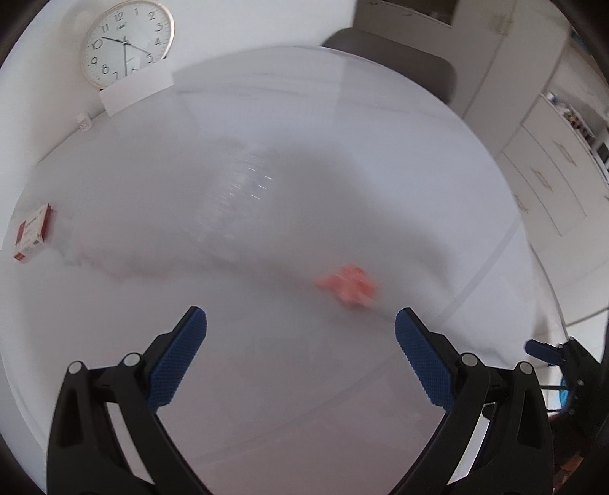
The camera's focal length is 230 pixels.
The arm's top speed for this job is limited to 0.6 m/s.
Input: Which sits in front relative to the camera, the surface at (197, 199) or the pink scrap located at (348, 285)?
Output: The pink scrap located at (348, 285)
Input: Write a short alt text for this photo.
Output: A robot gripper with blue pads reaches over a white table holding a crumpled pinkish-red item and a small box.
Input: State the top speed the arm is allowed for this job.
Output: The arm's top speed is limited to 0.6 m/s.
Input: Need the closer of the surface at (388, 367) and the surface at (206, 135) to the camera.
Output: The surface at (388, 367)
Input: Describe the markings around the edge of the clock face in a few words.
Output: Black numerals on white
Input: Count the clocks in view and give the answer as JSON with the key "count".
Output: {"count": 1}
